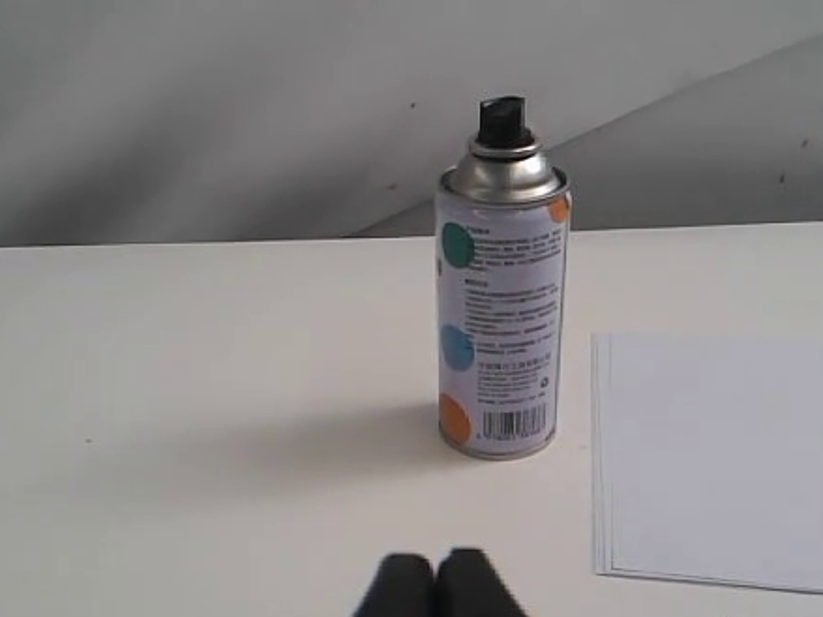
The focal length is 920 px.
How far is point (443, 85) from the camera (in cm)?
72.8
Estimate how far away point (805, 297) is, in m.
0.597
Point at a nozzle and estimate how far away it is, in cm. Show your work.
Pixel: (501, 117)
Edge pixels: (505, 96), (505, 149)
Size in pixels = 149 - 96 = 53 px
Actual size ≈ 2.3 cm
Depth = focal length × actual size / size in pixels = 920 × 2.3 / 53 = 39.9 cm
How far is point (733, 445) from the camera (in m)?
0.460
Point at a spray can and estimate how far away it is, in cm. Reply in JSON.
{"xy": [501, 205], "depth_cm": 37.9}
